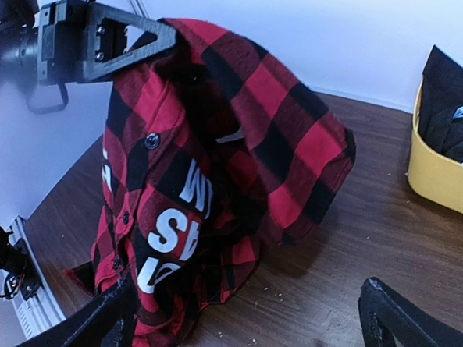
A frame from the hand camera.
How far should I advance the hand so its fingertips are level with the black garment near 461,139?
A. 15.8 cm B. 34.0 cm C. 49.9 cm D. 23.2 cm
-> D. 23.2 cm
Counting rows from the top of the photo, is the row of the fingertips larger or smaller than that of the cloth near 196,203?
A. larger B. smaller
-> A. larger
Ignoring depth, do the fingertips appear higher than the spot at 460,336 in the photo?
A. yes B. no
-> A. yes
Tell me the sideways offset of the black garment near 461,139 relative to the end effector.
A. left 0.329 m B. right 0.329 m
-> B. right 0.329 m
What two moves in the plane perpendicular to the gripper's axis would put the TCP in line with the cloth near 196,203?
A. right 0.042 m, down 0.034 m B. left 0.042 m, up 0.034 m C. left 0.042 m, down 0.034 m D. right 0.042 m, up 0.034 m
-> C. left 0.042 m, down 0.034 m
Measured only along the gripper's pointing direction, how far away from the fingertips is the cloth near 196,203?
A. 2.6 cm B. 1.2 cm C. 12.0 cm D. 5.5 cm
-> C. 12.0 cm
